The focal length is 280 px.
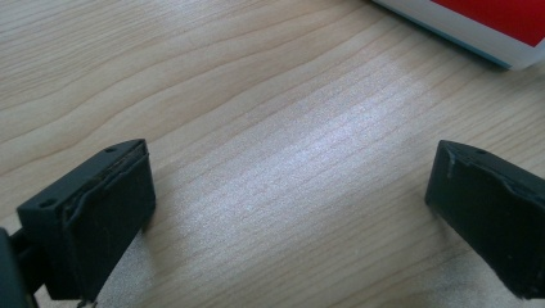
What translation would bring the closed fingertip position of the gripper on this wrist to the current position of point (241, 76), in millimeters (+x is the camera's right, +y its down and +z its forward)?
(-23, -35, 7)

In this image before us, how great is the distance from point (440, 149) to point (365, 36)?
0.076 m

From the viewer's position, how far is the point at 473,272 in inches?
3.61

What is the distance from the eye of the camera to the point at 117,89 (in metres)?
0.115

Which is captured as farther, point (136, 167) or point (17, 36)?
point (17, 36)

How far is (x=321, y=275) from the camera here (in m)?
0.091

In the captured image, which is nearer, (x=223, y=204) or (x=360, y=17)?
(x=223, y=204)

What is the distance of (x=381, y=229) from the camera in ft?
0.317

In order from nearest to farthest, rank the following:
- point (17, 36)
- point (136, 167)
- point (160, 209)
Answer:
1. point (136, 167)
2. point (160, 209)
3. point (17, 36)

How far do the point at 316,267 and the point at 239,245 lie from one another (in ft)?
0.087

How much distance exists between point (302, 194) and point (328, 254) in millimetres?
22

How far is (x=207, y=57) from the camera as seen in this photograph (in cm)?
12.2

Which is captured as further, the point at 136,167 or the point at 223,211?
the point at 223,211

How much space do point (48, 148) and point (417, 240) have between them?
13.9cm

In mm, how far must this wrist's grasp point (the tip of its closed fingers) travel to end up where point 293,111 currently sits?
20

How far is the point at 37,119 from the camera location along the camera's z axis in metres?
0.109

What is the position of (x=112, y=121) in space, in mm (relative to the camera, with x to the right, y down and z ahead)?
(-63, -13, 110)

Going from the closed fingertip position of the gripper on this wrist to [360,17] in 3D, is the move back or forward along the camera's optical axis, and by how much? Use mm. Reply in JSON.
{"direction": "forward", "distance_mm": 21}

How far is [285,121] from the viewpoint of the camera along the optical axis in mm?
111

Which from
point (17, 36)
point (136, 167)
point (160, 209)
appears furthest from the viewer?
point (17, 36)

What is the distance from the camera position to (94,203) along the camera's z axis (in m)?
0.061

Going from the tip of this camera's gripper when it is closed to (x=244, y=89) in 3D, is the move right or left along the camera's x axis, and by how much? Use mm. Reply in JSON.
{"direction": "left", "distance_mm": 21}

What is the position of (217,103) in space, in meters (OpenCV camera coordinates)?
(-0.022, -0.021, 0.114)

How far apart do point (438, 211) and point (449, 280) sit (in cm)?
2.5

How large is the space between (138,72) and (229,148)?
0.054 meters

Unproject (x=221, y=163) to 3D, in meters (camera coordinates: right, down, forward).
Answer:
(-0.019, 0.004, 0.104)

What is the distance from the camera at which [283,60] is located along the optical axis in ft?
0.401
